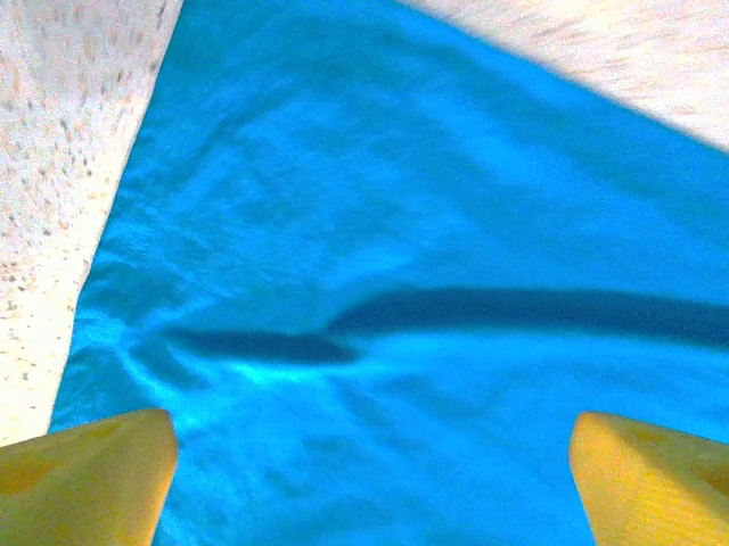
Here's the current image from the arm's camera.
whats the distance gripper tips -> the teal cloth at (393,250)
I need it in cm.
11.9 centimetres, roughly.
